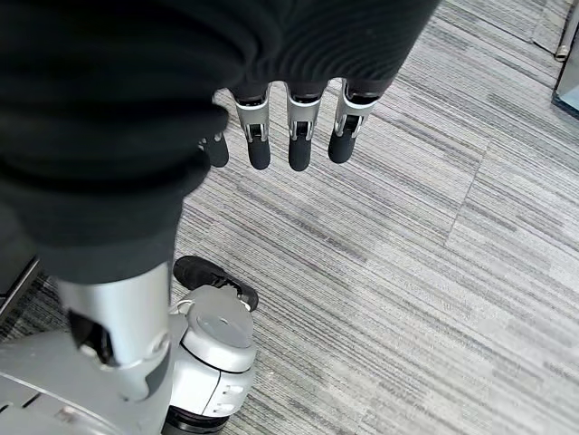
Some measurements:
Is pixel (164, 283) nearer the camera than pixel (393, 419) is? Yes
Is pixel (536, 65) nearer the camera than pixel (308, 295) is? No
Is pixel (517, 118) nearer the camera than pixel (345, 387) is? No
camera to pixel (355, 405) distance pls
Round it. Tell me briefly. Around 0.54 metres.
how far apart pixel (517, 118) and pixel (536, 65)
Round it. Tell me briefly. roughly 0.17 metres
